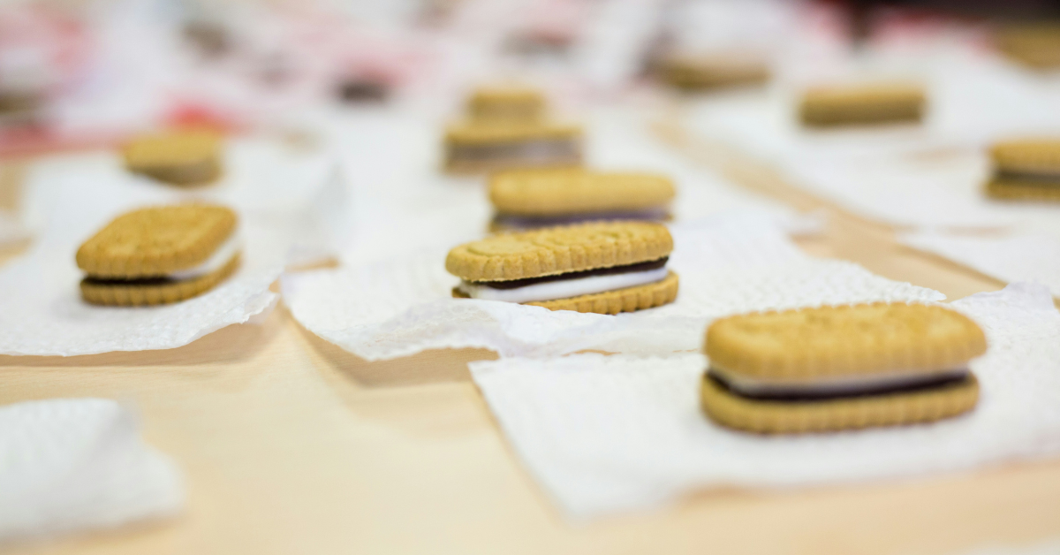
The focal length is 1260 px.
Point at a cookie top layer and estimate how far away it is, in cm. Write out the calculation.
Location: (844, 341)
Edges: (704, 349), (984, 337)
Size in the image = √((984 − 704)² + (349 − 337)²) = 280 px
True size ≈ 6.1 cm
Distance = focal length × true size ÷ size in the image = 1260 × 6.1 ÷ 280 = 27.4 cm
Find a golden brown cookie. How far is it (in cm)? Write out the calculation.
Location: (841, 366)
Edges: (705, 376), (985, 352)
Size in the image = √((985 − 705)² + (376 − 352)²) = 281 px
True size ≈ 6.1 cm
Distance = focal length × true size ÷ size in the image = 1260 × 6.1 ÷ 281 = 27.4 cm
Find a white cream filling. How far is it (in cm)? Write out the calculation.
Location: (831, 382)
Edges: (712, 374), (966, 371)
Size in the image = √((966 − 712)² + (374 − 371)²) = 254 px
True size ≈ 5.5 cm
Distance = focal length × true size ÷ size in the image = 1260 × 5.5 ÷ 254 = 27.3 cm
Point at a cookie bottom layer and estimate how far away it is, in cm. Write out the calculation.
Location: (836, 410)
Edges: (707, 414), (976, 401)
Size in the image = √((976 − 707)² + (414 − 401)²) = 269 px
True size ≈ 5.9 cm
Distance = focal length × true size ÷ size in the image = 1260 × 5.9 ÷ 269 = 27.6 cm
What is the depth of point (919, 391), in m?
0.280
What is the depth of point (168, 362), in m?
0.341
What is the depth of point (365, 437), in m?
0.294
